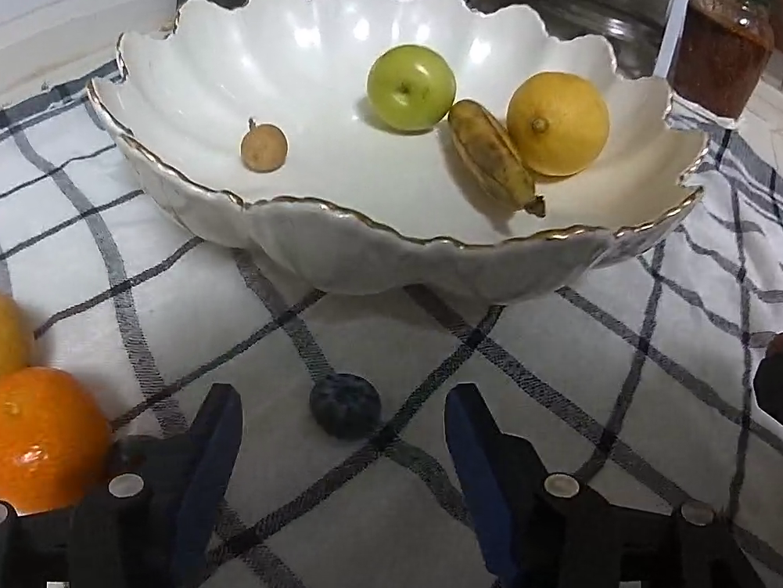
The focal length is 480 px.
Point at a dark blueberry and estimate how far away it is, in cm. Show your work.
Pixel: (346, 405)
Edges: (310, 406), (381, 406)
Apparent span = 381 - 310 = 71 px
True span ~ 2.1 cm
Distance = focal length * true span / apparent span = 480 * 2.1 / 71 = 14.2 cm
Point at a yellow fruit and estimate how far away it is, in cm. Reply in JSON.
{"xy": [558, 115], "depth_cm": 20.0}
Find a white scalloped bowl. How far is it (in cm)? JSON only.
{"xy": [176, 98], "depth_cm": 22.9}
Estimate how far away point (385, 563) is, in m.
0.12
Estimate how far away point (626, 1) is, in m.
0.47
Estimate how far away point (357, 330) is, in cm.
17.4
